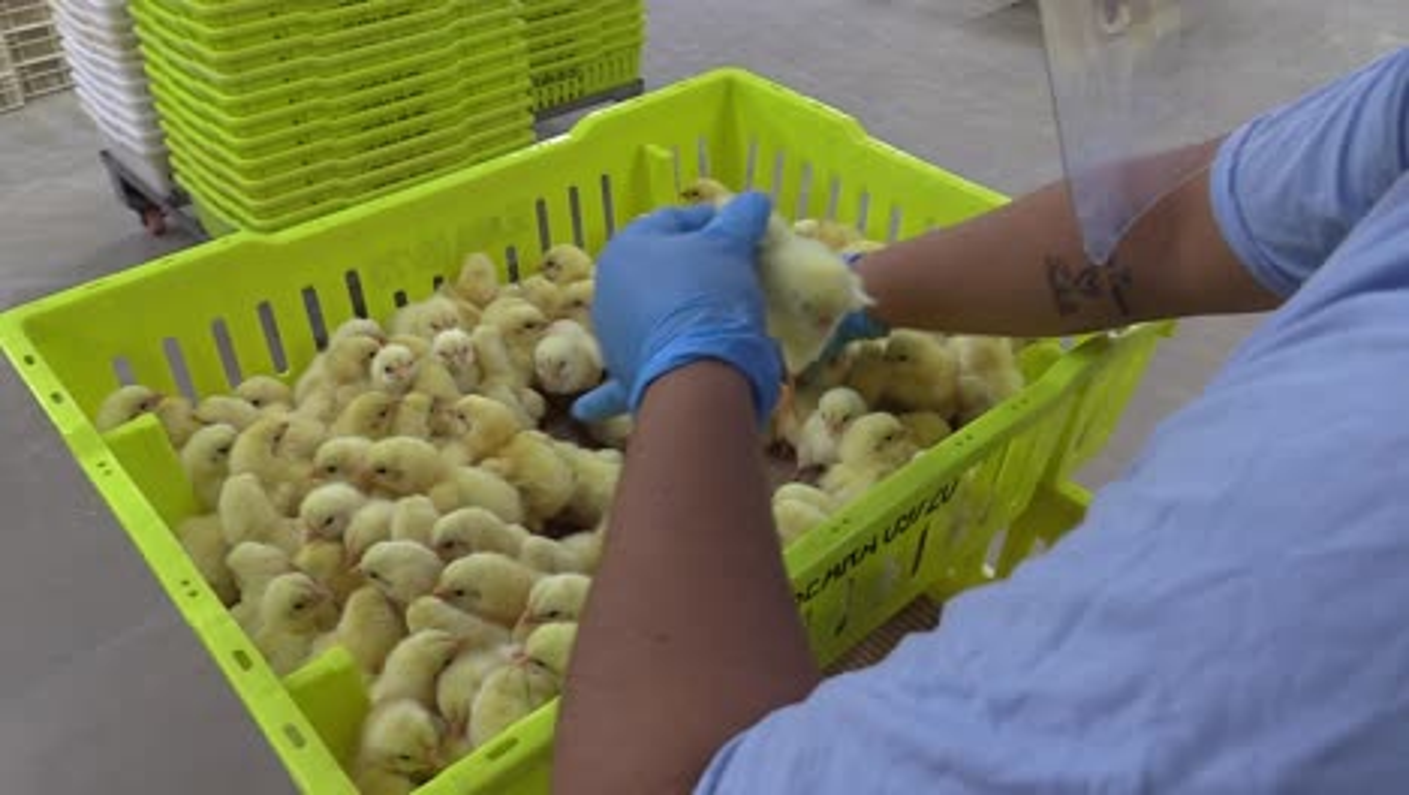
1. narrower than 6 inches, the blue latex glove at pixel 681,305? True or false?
true
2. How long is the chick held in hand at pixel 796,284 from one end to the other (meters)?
0.093 meters
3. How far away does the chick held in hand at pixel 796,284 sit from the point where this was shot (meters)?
0.872 meters
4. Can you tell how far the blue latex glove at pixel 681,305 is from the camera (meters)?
0.787 meters
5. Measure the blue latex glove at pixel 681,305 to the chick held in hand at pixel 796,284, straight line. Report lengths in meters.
0.101 meters
